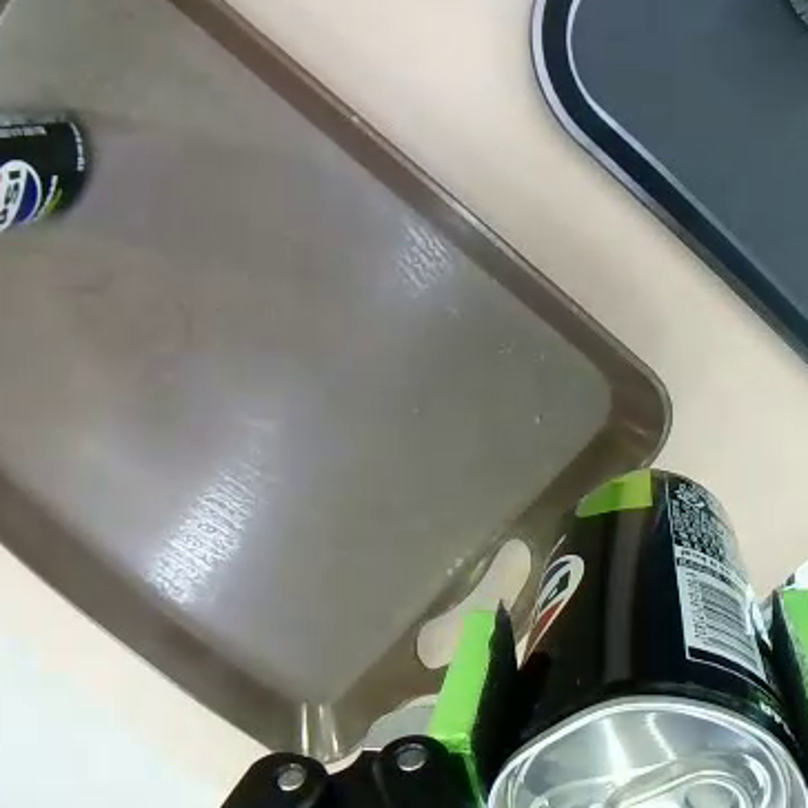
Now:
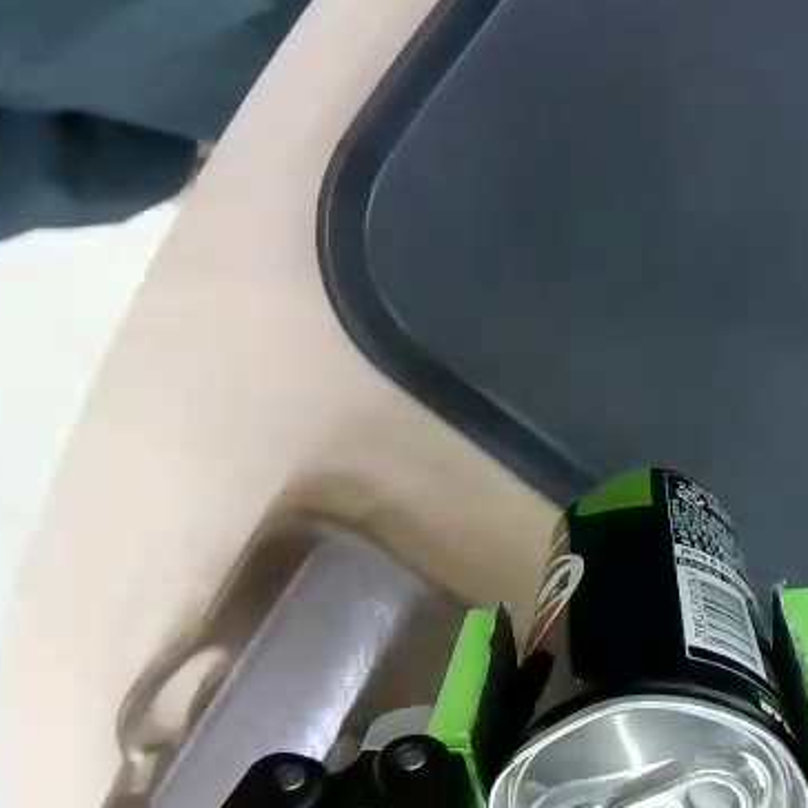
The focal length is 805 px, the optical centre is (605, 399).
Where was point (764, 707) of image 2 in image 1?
on the gripper
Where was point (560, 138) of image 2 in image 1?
out of view
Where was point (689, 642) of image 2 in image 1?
on the gripper
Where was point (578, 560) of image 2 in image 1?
on the gripper
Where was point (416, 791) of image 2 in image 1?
on the gripper
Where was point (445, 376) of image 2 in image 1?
out of view
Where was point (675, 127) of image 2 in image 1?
out of view
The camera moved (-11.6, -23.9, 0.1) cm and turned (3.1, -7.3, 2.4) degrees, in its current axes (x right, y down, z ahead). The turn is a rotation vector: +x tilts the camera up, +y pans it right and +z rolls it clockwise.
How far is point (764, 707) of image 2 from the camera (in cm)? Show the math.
Same point in image 1: it moves with the camera, so can't triangulate
Depth by eye ≈ 10.5 cm
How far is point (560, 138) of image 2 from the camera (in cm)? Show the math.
Same point in image 1: out of view, so can't triangulate
Depth by eye ≈ 25.0 cm
